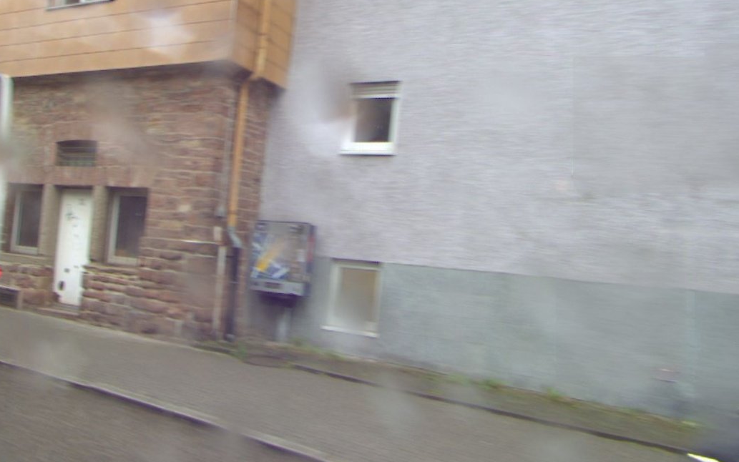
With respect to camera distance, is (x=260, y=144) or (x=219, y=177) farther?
(x=260, y=144)

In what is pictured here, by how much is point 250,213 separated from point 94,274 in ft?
8.58

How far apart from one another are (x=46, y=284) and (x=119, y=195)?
6.59 ft

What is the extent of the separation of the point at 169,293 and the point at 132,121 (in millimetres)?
2700

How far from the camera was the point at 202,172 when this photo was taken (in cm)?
993

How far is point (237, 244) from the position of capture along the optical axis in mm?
10104

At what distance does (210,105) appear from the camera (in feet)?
32.8

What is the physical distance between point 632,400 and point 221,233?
18.8 feet

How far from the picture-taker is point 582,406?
8710 millimetres

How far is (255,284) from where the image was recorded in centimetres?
1046

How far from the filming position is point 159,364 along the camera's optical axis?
8.31m

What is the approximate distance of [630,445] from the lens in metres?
7.27

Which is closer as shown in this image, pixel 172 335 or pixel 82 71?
pixel 172 335

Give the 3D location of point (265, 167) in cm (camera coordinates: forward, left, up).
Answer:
(1102, 165, 96)

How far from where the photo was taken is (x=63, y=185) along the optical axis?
11101 millimetres

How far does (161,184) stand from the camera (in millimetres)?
10220

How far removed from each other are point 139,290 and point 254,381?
10.4ft

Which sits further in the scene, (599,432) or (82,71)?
(82,71)

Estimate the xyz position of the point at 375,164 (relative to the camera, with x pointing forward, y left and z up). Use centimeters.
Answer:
(1036, -6, 92)

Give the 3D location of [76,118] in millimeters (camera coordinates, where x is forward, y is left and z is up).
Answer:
(11123, 4791, 1789)

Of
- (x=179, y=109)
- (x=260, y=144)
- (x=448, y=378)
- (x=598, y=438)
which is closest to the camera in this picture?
(x=598, y=438)

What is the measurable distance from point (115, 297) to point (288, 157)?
3374mm

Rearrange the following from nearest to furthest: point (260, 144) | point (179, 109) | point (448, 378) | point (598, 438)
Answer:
point (598, 438), point (448, 378), point (179, 109), point (260, 144)
